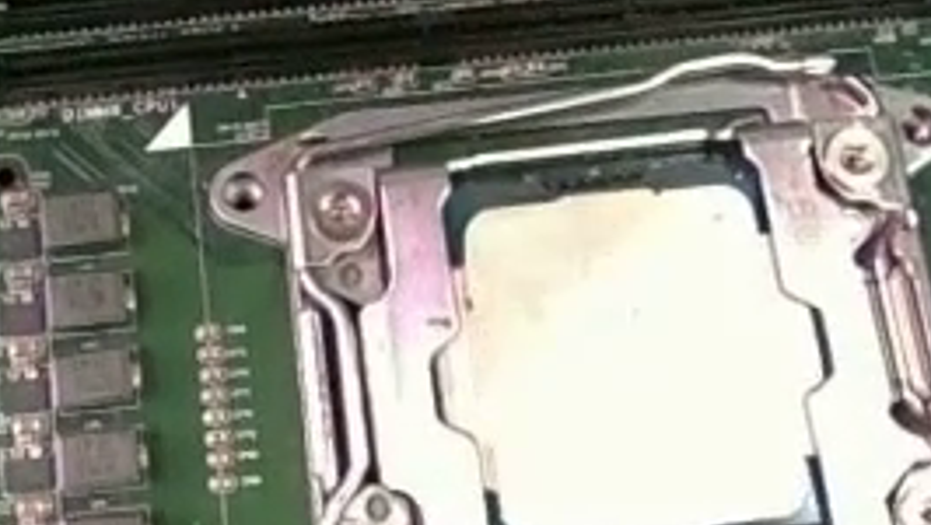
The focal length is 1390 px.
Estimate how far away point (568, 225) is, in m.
0.181
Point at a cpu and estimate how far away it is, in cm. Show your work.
Location: (631, 344)
Endpoints: (440, 381), (816, 347)
Size in pixels = √((816 - 440)² + (381 - 347)²) = 378 px
Actual size ≈ 4.9 cm
Depth = focal length × actual size / size in pixels = 1390 × 4.9 / 378 = 18.0 cm
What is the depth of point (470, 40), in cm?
19.4
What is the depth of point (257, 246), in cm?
19.0
